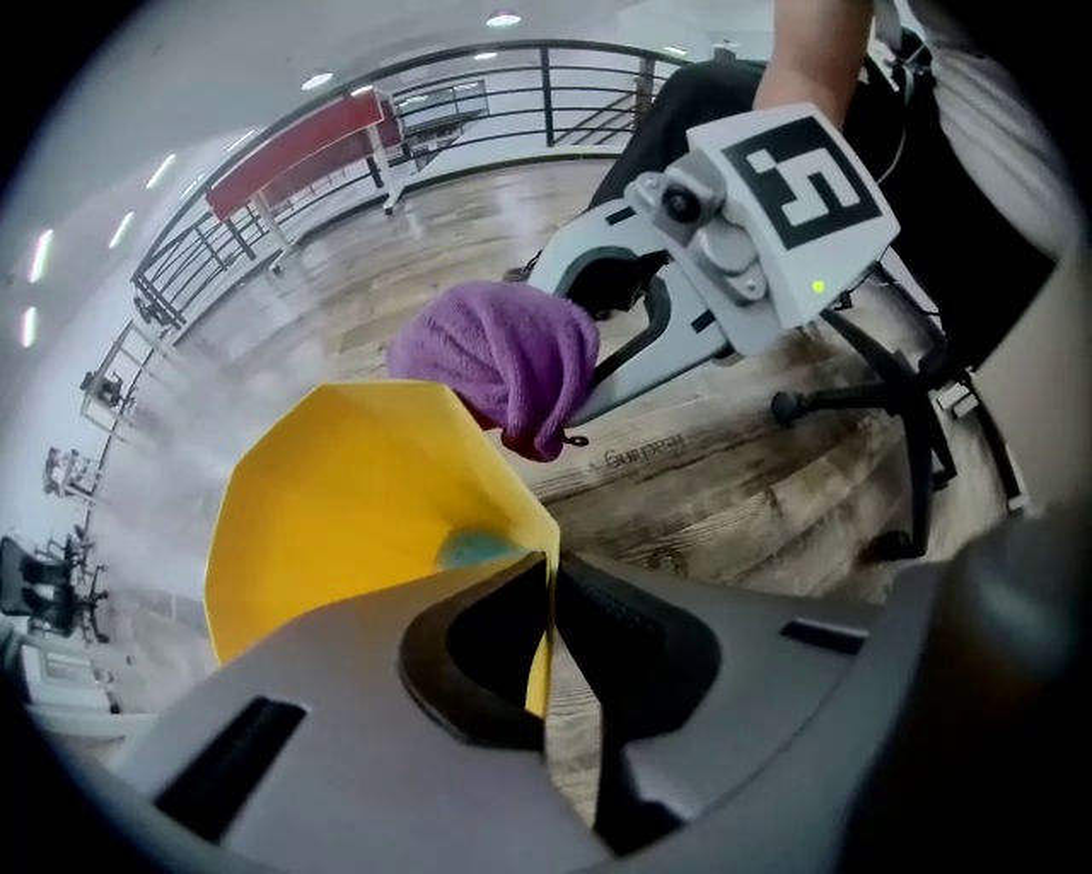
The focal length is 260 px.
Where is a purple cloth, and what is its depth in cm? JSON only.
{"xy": [517, 350], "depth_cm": 9.8}
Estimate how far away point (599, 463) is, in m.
0.401
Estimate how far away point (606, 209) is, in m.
0.108
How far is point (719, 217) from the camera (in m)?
0.082
